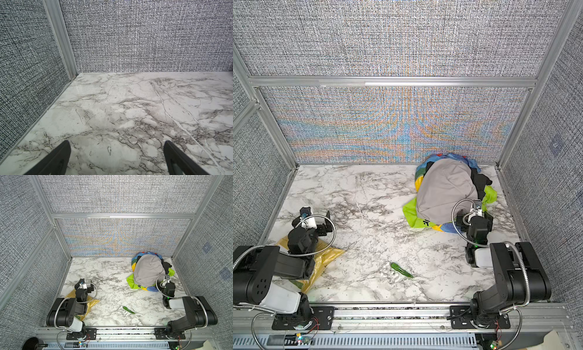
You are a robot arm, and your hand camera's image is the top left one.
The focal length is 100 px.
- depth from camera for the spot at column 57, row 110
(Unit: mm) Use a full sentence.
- The range from the camera to the spot at column 57, row 110 is 296 mm.
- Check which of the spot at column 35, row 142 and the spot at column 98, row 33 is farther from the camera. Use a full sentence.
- Given the spot at column 35, row 142 and the spot at column 98, row 33, the farther one from the lens is the spot at column 98, row 33.
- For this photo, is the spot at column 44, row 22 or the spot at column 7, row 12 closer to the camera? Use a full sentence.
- Out of the spot at column 44, row 22 and the spot at column 7, row 12, closest to the camera is the spot at column 7, row 12.
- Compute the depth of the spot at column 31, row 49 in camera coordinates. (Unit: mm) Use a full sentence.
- The spot at column 31, row 49 lies at roughly 328 mm from the camera.
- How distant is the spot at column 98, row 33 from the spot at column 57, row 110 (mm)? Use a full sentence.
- A straight line from the spot at column 57, row 110 to the spot at column 98, row 33 would be 354 mm long.
